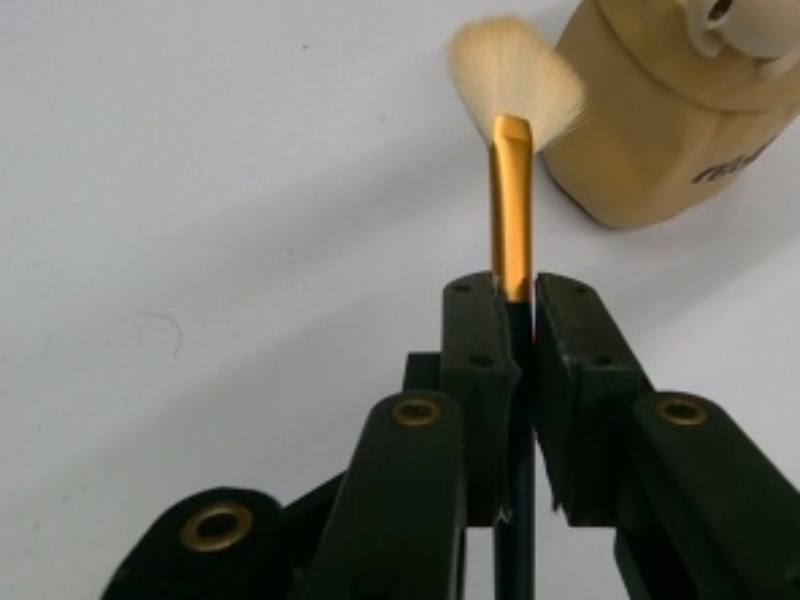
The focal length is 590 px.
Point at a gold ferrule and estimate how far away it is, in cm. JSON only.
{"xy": [512, 152], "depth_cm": 10.0}
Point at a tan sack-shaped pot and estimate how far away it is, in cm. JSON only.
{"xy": [685, 117], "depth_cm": 15.2}
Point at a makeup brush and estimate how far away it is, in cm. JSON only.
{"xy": [517, 85], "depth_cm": 10.3}
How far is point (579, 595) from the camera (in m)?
0.161
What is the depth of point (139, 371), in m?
0.162
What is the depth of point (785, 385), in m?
0.192
